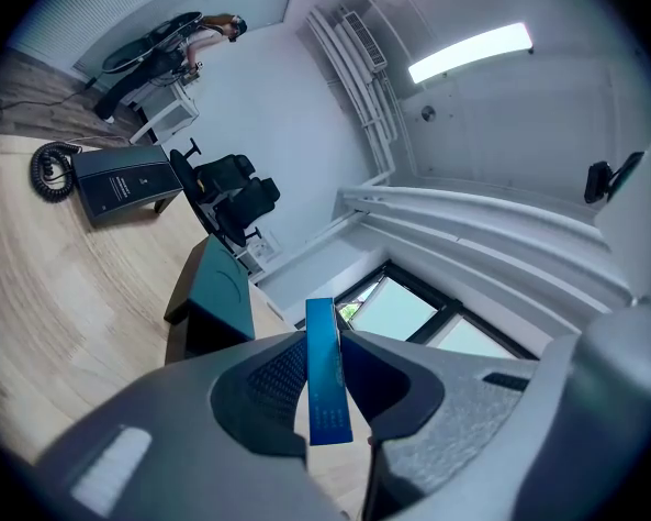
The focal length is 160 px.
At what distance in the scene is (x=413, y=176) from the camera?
2.398 m

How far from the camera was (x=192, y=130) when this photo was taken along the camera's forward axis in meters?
1.428

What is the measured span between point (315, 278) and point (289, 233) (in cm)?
99.2

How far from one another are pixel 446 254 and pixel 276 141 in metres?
2.465

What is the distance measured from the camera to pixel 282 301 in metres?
1.853

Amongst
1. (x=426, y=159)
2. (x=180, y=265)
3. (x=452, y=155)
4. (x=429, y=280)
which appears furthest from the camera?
(x=426, y=159)

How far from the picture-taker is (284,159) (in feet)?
6.797

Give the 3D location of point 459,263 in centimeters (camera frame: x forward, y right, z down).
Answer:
(116.6, 112.0, 3.4)

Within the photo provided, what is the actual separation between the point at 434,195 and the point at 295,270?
6.013ft

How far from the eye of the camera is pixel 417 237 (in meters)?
1.599

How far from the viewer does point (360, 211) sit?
225.1cm

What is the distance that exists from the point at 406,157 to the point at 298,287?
8.459 feet

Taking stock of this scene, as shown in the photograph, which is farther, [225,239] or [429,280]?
[225,239]

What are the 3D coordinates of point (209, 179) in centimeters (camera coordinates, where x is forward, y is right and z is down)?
(146.4, -126.7, -86.5)

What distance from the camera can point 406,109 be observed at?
5.575 ft

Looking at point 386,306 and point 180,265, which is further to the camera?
point 386,306

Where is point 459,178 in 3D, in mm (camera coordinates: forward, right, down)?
(1834, 1931, -1159)

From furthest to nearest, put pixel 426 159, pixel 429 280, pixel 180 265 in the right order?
1. pixel 426 159
2. pixel 429 280
3. pixel 180 265

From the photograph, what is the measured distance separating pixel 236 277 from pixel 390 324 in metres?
1.670

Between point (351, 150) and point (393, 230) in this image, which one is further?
point (351, 150)

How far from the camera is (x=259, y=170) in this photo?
2.008 metres

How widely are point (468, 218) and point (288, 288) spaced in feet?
6.341

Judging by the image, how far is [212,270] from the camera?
29.2 centimetres
